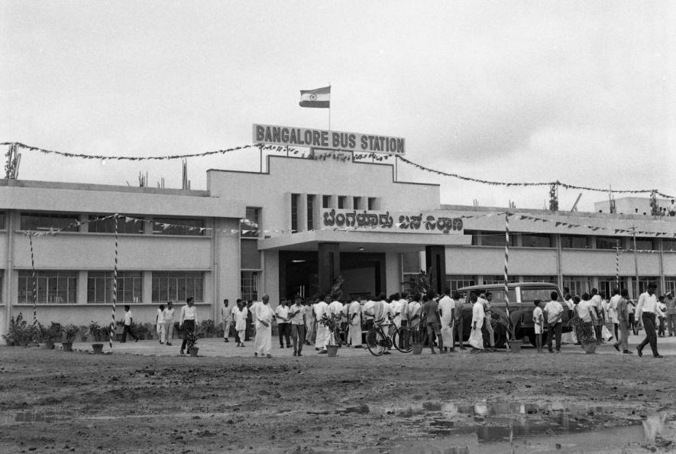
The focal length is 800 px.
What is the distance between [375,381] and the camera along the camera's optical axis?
14180 millimetres

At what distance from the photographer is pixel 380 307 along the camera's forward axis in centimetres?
2350

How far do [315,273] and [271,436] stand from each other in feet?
97.8

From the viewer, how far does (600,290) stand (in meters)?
44.8

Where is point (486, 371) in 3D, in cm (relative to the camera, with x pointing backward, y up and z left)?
(-1585, -284, -294)

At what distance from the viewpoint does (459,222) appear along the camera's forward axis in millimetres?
35375

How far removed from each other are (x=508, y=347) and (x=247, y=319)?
1026 centimetres

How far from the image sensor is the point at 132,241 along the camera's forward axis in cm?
3266

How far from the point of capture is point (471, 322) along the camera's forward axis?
22859 mm

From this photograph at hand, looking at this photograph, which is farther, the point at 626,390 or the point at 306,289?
the point at 306,289

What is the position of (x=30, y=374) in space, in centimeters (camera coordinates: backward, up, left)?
(-1631, -300, 624)

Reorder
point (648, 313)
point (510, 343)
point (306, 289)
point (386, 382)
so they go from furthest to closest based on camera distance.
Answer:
point (306, 289), point (510, 343), point (648, 313), point (386, 382)

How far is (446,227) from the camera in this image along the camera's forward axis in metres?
34.9

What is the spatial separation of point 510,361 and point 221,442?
10.6 m

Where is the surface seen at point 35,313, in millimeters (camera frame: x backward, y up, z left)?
(-30453, -3288, 11471)

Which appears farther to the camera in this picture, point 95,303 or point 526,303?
point 95,303

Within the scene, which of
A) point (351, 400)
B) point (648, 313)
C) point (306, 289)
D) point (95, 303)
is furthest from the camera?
point (306, 289)

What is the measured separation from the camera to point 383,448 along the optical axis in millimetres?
8047

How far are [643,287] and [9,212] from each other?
3459 centimetres

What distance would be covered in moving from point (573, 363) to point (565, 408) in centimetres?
676

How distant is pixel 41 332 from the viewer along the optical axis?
29500 mm

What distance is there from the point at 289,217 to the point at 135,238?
685cm
